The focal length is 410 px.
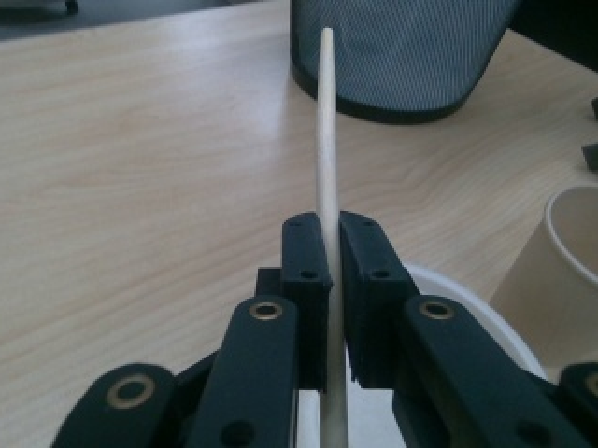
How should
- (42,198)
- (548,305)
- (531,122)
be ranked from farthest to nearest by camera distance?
(531,122)
(42,198)
(548,305)

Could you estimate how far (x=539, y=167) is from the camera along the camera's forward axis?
355 mm

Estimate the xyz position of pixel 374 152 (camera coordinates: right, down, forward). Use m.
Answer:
(0.063, -0.060, 0.341)

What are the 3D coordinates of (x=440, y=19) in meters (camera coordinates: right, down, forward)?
(0.105, -0.152, 0.303)

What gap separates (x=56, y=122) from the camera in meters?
0.320

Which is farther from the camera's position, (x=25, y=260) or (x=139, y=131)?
(x=139, y=131)

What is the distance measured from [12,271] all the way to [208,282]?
0.374 ft

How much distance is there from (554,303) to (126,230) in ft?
0.796

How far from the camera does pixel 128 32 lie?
43.2 cm

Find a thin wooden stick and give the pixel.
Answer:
(324,140)

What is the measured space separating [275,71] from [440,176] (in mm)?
197

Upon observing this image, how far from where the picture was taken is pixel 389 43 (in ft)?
1.045

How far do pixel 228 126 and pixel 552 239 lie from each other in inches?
9.90

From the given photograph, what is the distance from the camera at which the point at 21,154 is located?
0.292 meters

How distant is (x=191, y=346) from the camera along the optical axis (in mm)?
213

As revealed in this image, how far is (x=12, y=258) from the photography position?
0.769 feet

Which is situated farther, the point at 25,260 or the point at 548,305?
the point at 25,260

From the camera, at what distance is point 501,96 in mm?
430
